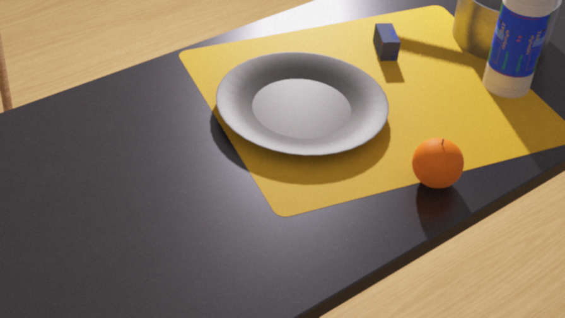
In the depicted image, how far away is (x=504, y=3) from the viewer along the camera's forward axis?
1.355 m

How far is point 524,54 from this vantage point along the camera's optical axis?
1376mm

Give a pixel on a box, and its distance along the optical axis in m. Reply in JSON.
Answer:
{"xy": [386, 41], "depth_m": 1.466}

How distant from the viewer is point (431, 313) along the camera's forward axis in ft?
7.462

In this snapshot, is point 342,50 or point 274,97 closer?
point 274,97

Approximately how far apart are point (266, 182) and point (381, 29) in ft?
1.331

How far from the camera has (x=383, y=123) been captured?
132.4 cm

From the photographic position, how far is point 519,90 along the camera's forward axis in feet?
4.666

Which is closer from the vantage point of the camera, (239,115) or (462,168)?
(462,168)

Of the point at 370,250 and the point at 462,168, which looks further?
the point at 462,168

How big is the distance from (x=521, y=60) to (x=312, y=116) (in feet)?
1.110

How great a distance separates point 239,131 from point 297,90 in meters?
0.157

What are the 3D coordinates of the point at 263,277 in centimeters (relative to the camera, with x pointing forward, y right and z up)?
(110.1, -2.3, -14.6)

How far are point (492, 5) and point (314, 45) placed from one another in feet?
1.167

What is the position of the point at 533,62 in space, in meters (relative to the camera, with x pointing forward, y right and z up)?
(1.395, 0.392, 0.151)

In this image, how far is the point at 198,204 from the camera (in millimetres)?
1193

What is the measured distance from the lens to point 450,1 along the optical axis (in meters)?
1.657

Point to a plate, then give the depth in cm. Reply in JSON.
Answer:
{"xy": [302, 103], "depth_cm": 137.6}

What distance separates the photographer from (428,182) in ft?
4.010
